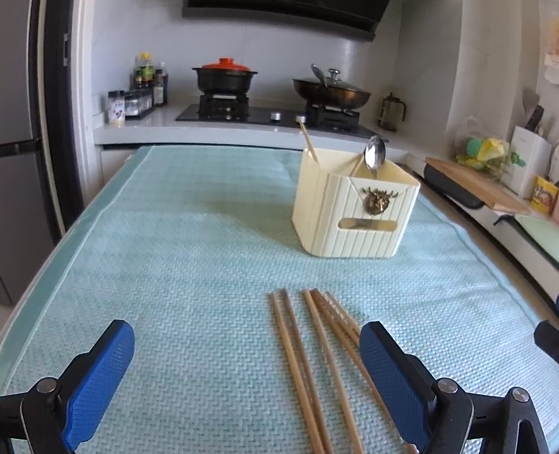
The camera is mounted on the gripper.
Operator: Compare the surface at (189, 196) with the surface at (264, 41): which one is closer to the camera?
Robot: surface at (189, 196)
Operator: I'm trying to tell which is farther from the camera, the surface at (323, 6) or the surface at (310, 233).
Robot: surface at (323, 6)
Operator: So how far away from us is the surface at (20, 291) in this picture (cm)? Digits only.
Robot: 89
